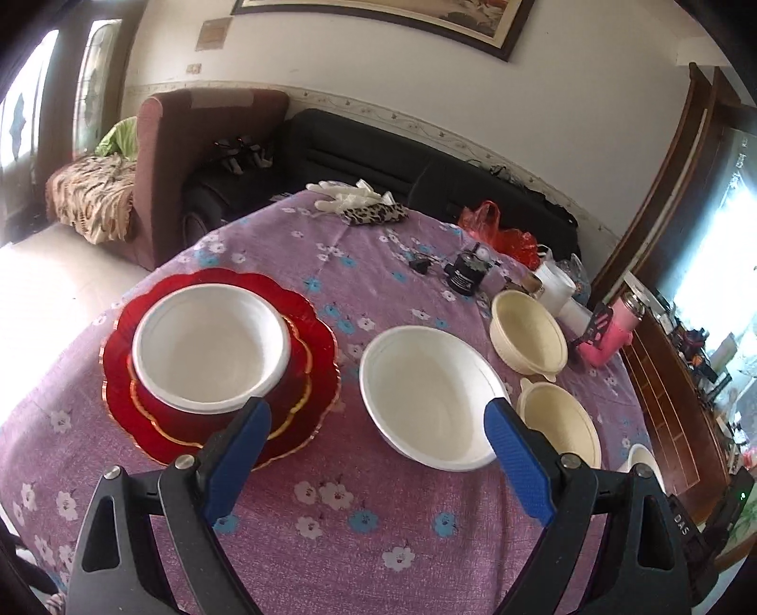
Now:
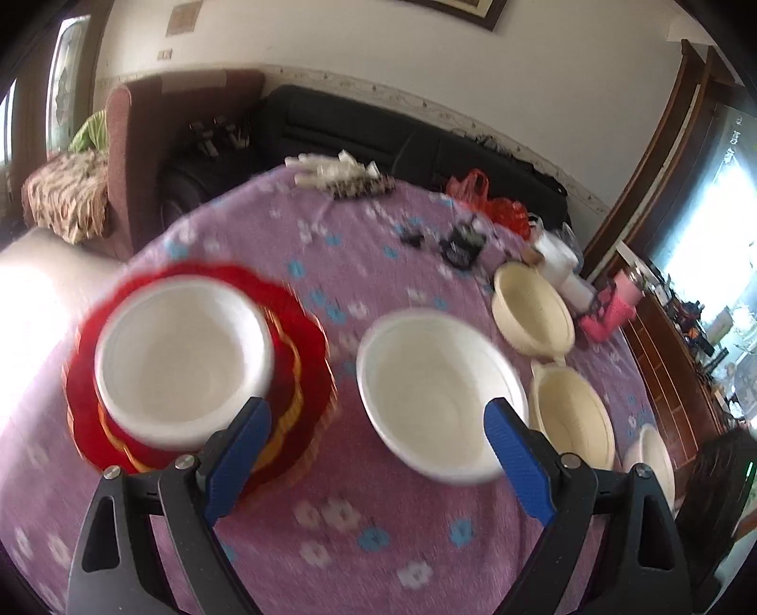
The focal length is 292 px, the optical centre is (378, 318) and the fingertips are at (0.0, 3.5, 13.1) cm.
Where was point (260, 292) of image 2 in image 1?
[281, 300]
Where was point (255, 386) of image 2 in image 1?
[271, 379]
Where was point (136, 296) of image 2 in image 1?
[171, 292]
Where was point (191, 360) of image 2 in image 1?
[215, 352]
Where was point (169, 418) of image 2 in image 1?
[195, 397]
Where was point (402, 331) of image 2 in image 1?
[403, 343]
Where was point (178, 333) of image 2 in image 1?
[207, 327]
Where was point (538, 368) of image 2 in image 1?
[528, 384]
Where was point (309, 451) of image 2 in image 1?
[313, 436]
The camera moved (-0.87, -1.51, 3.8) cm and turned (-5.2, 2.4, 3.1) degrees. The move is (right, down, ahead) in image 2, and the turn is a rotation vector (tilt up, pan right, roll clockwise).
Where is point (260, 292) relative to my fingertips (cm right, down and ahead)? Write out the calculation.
In image 1: (281, 300)
Lens distortion: too large to triangulate
Depth by eye ≈ 22.9 cm
Right of the camera ≈ -9.8 cm
Down from the camera ≈ -2.2 cm
From the fingertips = (right, down, depth) − fingertips = (-9.8, -2.2, 22.9) − (0.0, 3.5, 13.1) = (-9.8, -5.7, 9.8) cm
Between the fingers? no
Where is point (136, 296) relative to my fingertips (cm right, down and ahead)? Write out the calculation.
In image 1: (171, 292)
Lens distortion: too large to triangulate
Depth by eye ≈ 16.7 cm
Right of the camera ≈ -18.7 cm
Down from the camera ≈ -1.7 cm
From the fingertips = (right, down, depth) − fingertips = (-18.7, -1.7, 16.7) − (0.0, 3.5, 13.1) = (-18.7, -5.2, 3.6) cm
Between the fingers? no
